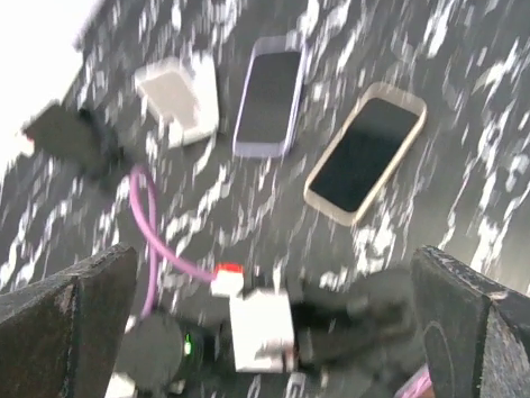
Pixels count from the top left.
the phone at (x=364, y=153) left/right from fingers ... 0.09 m right
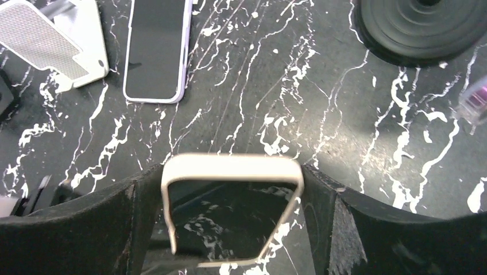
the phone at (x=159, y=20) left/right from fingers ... 0.09 m left
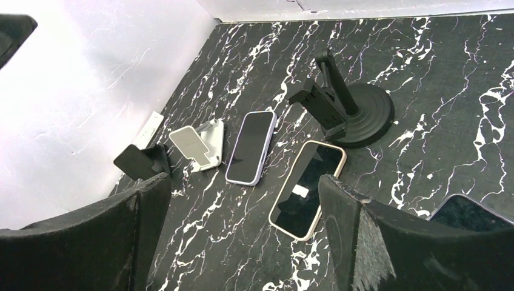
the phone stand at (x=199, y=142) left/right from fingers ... 0.10 m left
